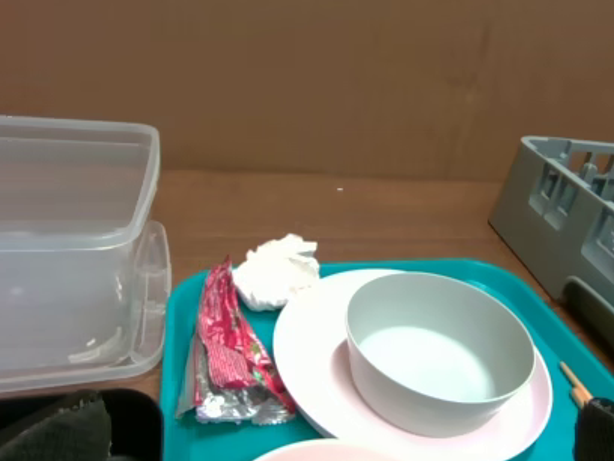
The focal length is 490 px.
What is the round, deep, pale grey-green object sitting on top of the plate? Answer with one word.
Bowl

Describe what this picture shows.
A teal tray on a brown wooden surface holds pale dishes, a crumpled white napkin and a red and silver wrapper, with clear plastic containers on the left and a grey rack on the right.

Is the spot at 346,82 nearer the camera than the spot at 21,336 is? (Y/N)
N.

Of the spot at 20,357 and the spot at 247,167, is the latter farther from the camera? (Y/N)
Y.

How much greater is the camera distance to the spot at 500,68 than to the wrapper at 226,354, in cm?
Roughly 29.8 centimeters.

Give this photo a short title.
Used tableware on a teal tray

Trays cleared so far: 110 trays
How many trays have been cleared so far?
So far, 110 trays have been cleared.

